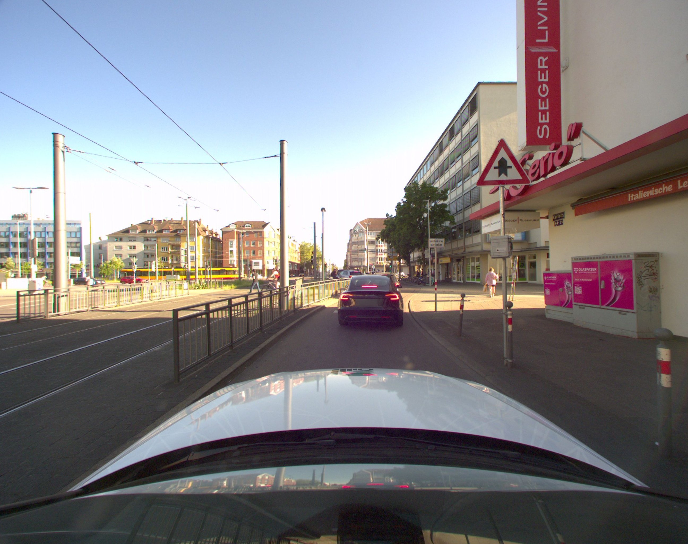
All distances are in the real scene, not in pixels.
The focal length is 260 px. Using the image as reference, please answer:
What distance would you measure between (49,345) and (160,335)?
182cm

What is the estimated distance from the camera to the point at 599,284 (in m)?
5.91

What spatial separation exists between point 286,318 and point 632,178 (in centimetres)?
891

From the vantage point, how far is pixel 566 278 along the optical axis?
691cm

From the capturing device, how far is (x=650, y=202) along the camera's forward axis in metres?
5.33

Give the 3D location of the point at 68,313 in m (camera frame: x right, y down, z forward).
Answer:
(-10.21, 1.54, 9.37)

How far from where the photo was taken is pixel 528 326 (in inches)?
255

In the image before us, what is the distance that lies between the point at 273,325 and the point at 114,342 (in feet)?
10.7

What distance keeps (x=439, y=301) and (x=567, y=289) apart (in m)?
5.86

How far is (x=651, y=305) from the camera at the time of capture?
5.22m

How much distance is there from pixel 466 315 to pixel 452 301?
4518 millimetres

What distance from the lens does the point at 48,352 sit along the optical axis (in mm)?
4811

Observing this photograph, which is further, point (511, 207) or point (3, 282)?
point (3, 282)

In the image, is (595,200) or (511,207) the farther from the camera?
(511,207)

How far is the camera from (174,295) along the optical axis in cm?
1548

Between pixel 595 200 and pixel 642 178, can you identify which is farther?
pixel 595 200

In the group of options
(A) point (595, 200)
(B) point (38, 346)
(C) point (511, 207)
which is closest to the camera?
(B) point (38, 346)

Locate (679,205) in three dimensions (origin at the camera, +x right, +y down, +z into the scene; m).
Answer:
(6.23, -1.20, 4.86)

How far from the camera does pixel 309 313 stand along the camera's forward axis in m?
8.83

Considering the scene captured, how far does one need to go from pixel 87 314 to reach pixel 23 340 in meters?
4.31

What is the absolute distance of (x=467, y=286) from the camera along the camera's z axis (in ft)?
78.2

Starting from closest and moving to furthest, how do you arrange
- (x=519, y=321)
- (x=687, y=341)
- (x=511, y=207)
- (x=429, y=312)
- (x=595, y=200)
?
1. (x=687, y=341)
2. (x=595, y=200)
3. (x=519, y=321)
4. (x=511, y=207)
5. (x=429, y=312)

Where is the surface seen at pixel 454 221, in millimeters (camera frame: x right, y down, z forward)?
(13056, -5945, 31703)
